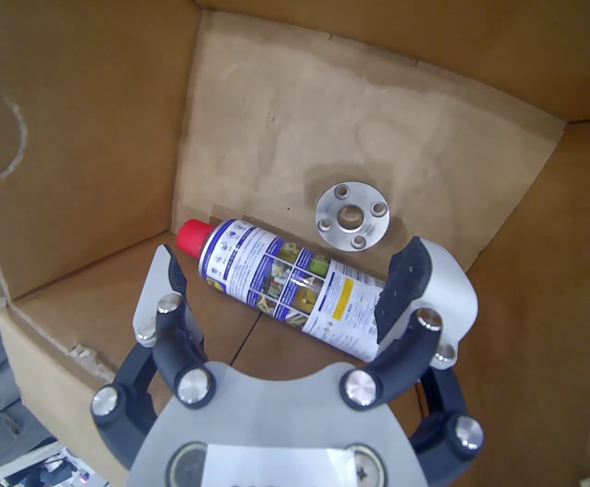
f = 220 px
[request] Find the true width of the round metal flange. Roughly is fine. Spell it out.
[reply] six centimetres
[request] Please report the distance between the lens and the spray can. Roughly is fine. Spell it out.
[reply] sixteen centimetres
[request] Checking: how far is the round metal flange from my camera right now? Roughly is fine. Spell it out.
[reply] seventeen centimetres
